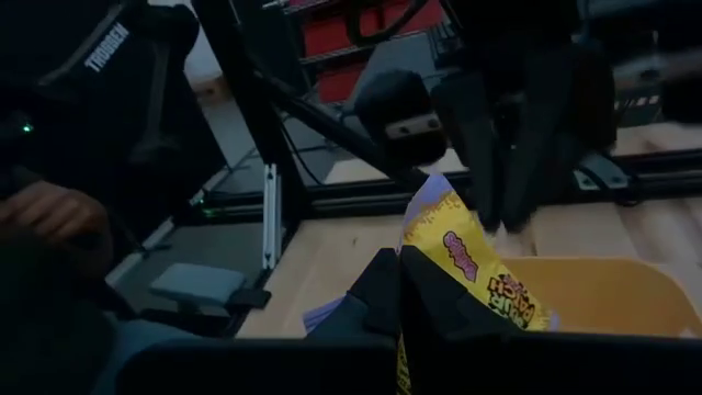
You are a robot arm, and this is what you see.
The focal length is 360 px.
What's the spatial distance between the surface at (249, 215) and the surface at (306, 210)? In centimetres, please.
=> Roughly 11.3 centimetres
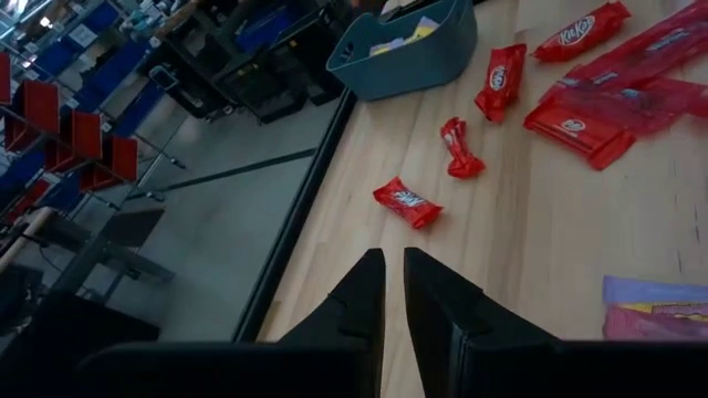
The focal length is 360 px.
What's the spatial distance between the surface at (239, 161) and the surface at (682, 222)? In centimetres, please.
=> Roughly 298.2 centimetres
